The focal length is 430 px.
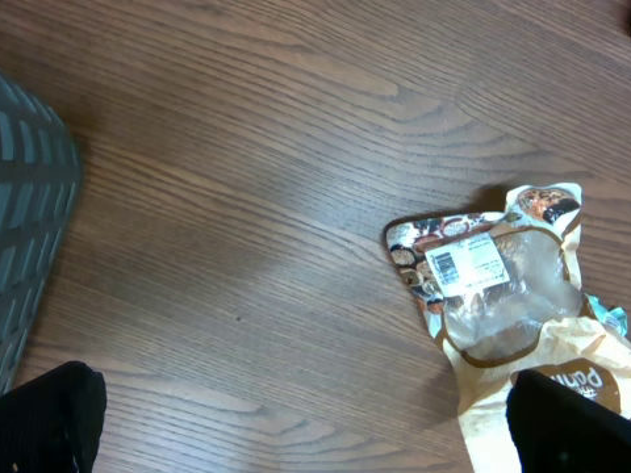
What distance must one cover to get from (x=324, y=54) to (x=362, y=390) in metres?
0.28

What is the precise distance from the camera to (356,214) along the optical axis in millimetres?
347

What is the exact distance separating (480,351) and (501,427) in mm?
67

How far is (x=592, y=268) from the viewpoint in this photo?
380 millimetres

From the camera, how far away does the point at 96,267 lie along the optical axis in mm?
328

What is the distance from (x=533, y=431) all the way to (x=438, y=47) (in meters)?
0.32

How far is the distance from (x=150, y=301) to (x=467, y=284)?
25.6 cm

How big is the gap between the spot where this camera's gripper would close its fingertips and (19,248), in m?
0.20

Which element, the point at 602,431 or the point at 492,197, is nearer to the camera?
the point at 602,431

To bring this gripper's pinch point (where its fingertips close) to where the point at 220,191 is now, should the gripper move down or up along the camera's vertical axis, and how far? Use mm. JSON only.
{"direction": "up", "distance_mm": 70}

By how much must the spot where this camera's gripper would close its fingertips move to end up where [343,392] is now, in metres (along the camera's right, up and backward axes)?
(0.028, -0.099, -0.270)

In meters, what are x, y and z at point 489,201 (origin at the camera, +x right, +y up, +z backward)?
(0.145, 0.029, -0.360)

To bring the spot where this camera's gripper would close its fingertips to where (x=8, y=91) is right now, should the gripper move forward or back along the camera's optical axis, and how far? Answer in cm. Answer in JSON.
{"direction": "forward", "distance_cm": 10.0}

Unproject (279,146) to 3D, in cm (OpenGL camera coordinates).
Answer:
(-2.8, 7.0, -33.4)

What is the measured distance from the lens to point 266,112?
329mm

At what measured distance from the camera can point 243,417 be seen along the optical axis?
0.36 meters

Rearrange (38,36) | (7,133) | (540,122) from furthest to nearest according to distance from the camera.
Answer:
(540,122)
(38,36)
(7,133)

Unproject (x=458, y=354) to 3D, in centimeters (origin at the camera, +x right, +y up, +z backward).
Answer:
(12.3, -10.2, -37.1)

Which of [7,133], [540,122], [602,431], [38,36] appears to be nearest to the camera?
[602,431]

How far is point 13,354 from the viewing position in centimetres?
28.8

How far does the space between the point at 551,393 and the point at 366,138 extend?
0.919 ft

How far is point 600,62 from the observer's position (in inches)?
14.11

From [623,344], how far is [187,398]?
1.116ft

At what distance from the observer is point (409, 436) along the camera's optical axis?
0.38 meters

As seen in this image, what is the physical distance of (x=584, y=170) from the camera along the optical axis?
0.37 m

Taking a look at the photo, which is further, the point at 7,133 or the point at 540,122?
the point at 540,122

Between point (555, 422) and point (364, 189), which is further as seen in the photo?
point (364, 189)
